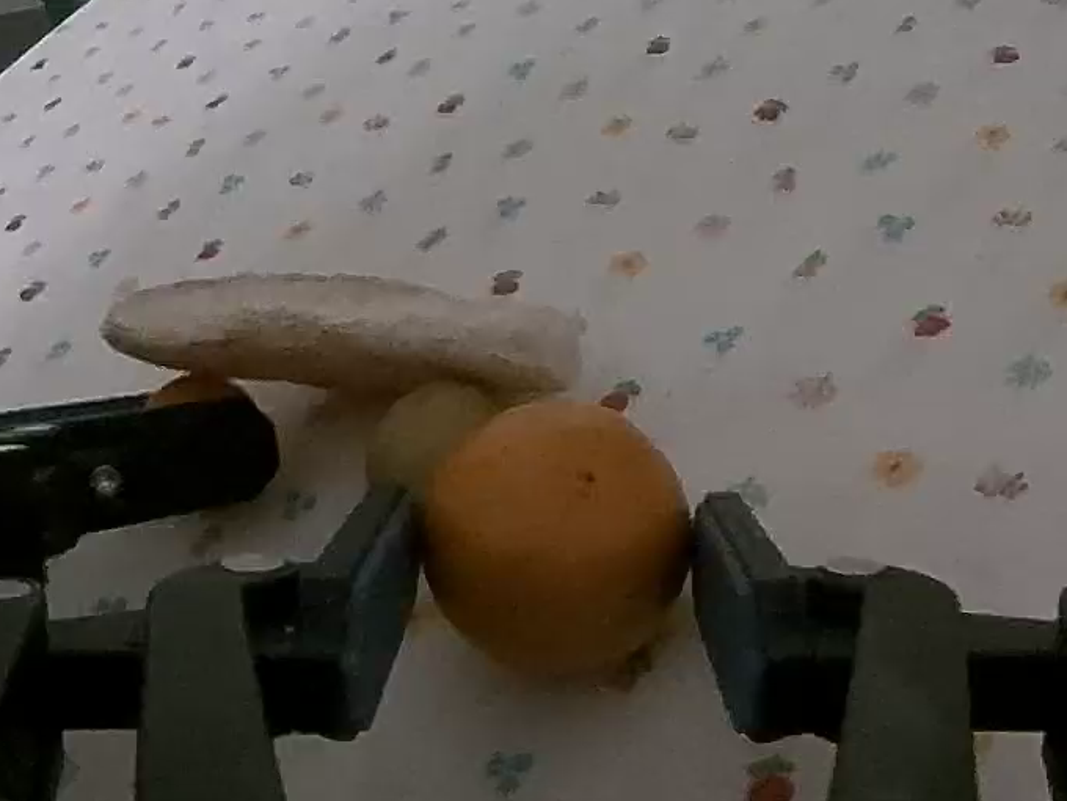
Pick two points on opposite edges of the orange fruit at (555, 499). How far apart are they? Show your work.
Actual span ≈ 3.5 cm
Edges: (555, 402), (555, 677)
Span in pixels = 677 - 402 = 275 px
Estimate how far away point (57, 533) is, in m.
0.139
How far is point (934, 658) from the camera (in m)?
0.081
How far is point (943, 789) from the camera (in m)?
0.063
